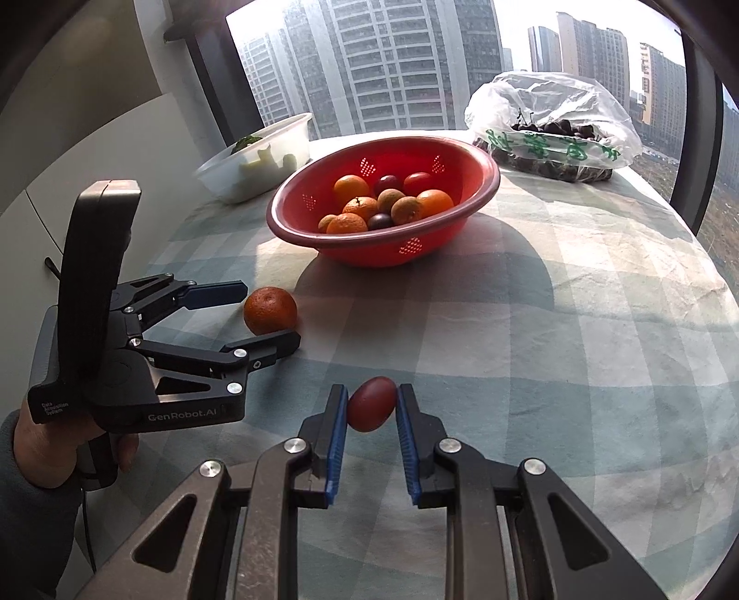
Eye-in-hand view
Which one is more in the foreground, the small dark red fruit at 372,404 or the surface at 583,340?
small dark red fruit at 372,404
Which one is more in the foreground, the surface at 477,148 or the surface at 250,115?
surface at 477,148
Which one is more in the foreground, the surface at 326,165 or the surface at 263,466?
surface at 263,466
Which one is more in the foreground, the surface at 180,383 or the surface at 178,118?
surface at 180,383
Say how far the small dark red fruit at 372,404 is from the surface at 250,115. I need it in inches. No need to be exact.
29
